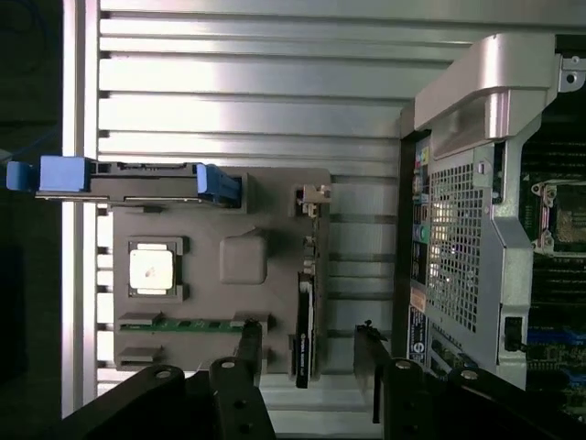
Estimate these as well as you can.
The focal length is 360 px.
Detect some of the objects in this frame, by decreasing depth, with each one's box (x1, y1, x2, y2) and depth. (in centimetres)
- gray foam tray: [112, 168, 331, 373]; 36.3 cm
- green memory module: [120, 318, 243, 334]; 34.9 cm
- cpu processor: [127, 236, 186, 302]; 34.9 cm
- silver computer case: [400, 33, 586, 388]; 26.2 cm

